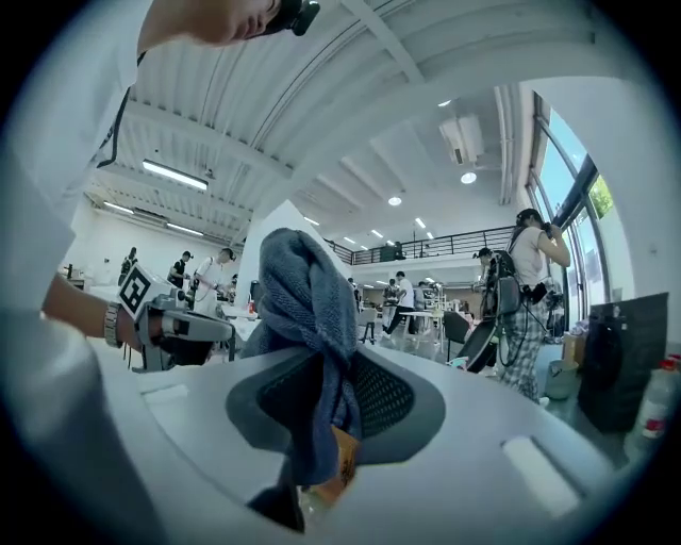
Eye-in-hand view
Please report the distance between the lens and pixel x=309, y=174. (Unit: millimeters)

Approx. 1929 mm.

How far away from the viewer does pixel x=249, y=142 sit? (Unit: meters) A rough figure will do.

Approx. 1.59 m.

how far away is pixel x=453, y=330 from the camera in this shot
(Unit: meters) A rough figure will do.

Approx. 1.83 m.

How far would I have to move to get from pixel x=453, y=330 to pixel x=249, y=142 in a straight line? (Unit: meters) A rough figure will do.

Approx. 3.66 m.

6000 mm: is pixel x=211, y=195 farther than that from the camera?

No.

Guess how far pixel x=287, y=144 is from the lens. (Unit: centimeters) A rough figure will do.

Approx. 167 cm.

